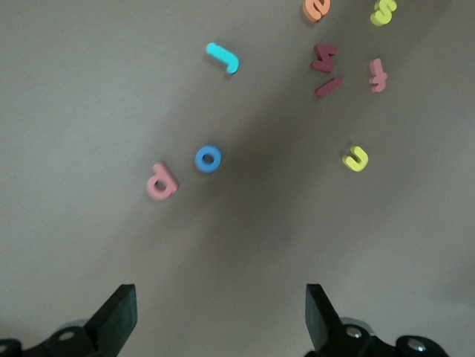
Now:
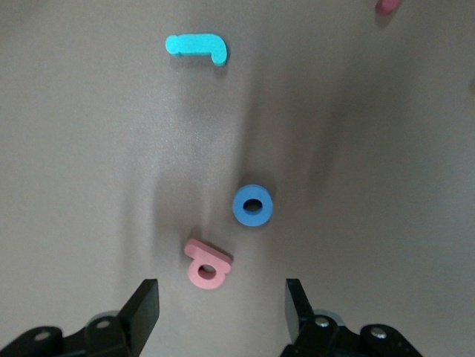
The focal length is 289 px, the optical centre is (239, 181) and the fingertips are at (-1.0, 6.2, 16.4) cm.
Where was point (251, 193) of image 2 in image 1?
[210, 151]
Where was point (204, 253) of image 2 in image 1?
[164, 174]
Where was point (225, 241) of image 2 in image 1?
[180, 172]
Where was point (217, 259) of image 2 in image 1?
[169, 181]
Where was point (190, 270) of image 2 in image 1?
[150, 180]
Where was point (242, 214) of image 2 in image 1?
[199, 161]
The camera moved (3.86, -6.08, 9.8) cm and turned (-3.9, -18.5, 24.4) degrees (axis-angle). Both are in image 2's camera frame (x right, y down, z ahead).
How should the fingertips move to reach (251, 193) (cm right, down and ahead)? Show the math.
Same point in image 1: (210, 151)
Lens distortion: small
With the camera's turn undone = (210, 151) rotated by (3.9, 18.5, -24.4) degrees = (287, 126)
Shift in y = 126 − 193 = -67 px
Pixels from centre = 126 − 181 = -55 px
Depth = (focal length × move down − pixels from centre × move ahead) ÷ shift = (289 × (-6.08) − (-55) × 9.8) ÷ (-67) = (-1757.12 − (-539)) ÷ (-67) = -1218.12 ÷ (-67) = 18.2 cm
Right of the camera = (x − centre x) × depth ÷ focal length = (251 − 239) × 18.2 ÷ 289 = 0.8 cm
Down from the camera = (y − centre y) × depth ÷ focal length = (193 − 181) × 18.2 ÷ 289 = 0.8 cm
From the fingertips = (right, down, depth) − fingertips = (0.8, 0.8, 18.2) − (-1.0, 6.2, 16.4) = (1.8, -5.4, 1.8) cm
If I closed now, would that point be between the fingertips? no
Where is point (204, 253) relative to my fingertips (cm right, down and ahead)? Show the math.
Same point in image 1: (164, 174)
Lens distortion: small
With the camera's turn undone = (164, 174) rotated by (3.9, 18.5, -24.4) degrees = (256, 167)
Shift in y = 167 − 253 = -86 px
Pixels from centre = 167 − 181 = -14 px
Depth = (focal length × move down − pixels from centre × move ahead) ÷ shift = (289 × (-6.08) − (-14) × 9.8) ÷ (-86) = (-1757.12 − (-137.2)) ÷ (-86) = -1619.92 ÷ (-86) = 18.8 cm
Right of the camera = (x − centre x) × depth ÷ focal length = (204 − 239) × 18.8 ÷ 289 = -2.3 cm
Down from the camera = (y − centre y) × depth ÷ focal length = (253 − 181) × 18.8 ÷ 289 = 4.7 cm
From the fingertips = (right, down, depth) − fingertips = (-2.3, 4.7, 18.8) − (-1.0, 6.2, 16.4) = (-1.3, -1.5, 2.4) cm
If I closed now, would that point be between the fingertips? no
